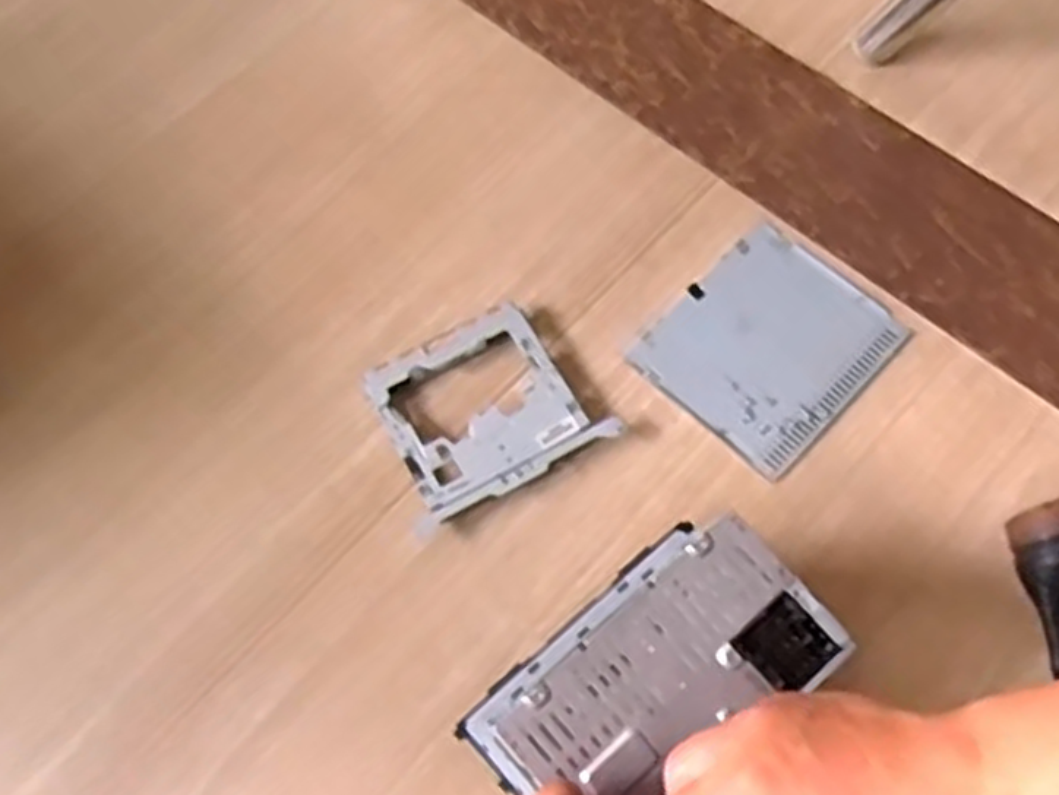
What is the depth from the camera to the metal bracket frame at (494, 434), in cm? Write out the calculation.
Opposite edges: (423, 528), (625, 427)
Actual size parallel to the image plane: about 17.9 cm
Size in the image = sqrt((625 - 423)^2 + (528 - 427)^2) = 226 px
Focal length: about 1010 px
Distance = focal length * actual size / size in the image = 1010 * 17.9 / 226 = 80.0 cm
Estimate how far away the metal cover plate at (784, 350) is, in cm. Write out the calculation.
Opposite edges: (838, 272), (702, 424)
Actual size parallel to the image plane: about 16.7 cm
Size in the image = sqrt((838 - 702)^2 + (424 - 272)^2) = 204 px
Distance = focal length * actual size / size in the image = 1010 * 16.7 / 204 = 82.7 cm
